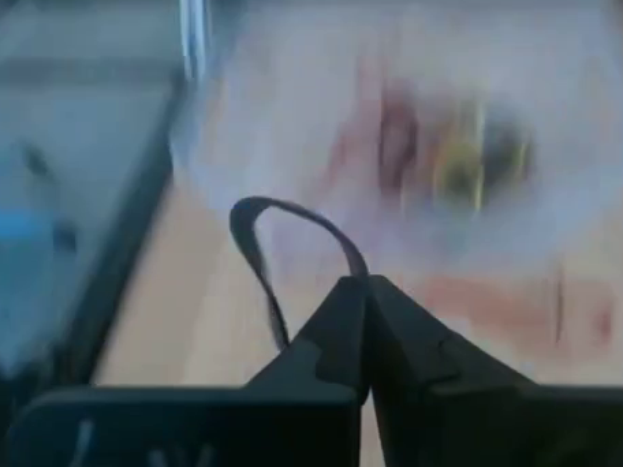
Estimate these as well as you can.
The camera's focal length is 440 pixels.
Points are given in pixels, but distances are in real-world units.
- Give an estimate of the distance between the spot at pixel column 78, row 291 and the spot at pixel column 283, row 383.
- 0.240 metres
- What distance is the spot at pixel column 104, row 309 from the camera at?
- 0.251 metres
- Report the depth value at the spot at pixel column 298, row 195.
- 0.275 metres
- Which one is less deep in the scene, the spot at pixel column 78, row 291 or the spot at pixel column 283, row 383?
- The spot at pixel column 283, row 383
